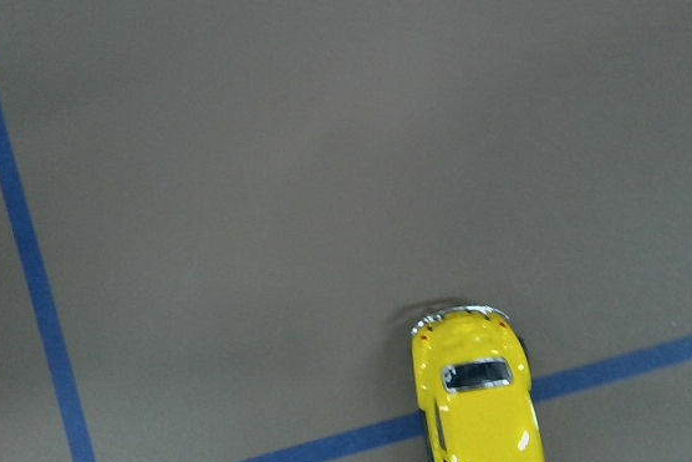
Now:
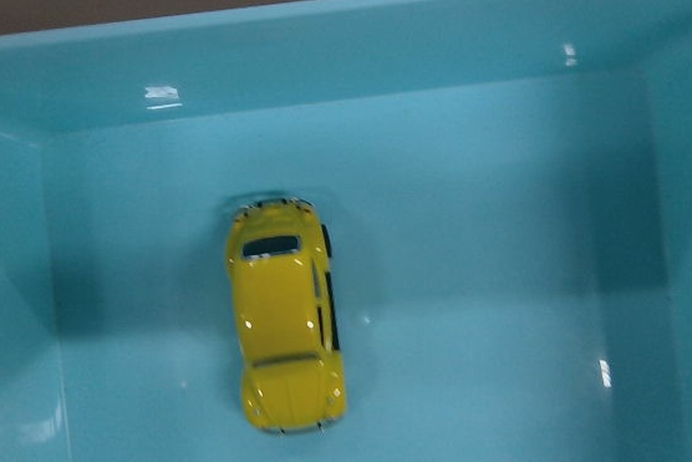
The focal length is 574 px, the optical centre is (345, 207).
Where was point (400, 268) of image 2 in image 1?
out of view
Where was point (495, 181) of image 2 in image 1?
out of view
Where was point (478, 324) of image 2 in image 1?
out of view
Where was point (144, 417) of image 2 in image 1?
out of view
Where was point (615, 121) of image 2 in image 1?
out of view
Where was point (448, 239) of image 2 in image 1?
out of view
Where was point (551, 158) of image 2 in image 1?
out of view
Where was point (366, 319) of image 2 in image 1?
out of view
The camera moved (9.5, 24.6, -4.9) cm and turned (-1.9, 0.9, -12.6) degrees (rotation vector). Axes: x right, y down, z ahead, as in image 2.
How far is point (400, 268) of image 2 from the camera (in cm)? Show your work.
Match in image 1: out of view, so can't triangulate
Depth by eye ≈ 28.9 cm
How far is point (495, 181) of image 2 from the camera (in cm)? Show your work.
Match in image 1: out of view, so can't triangulate
Depth by eye ≈ 28.9 cm
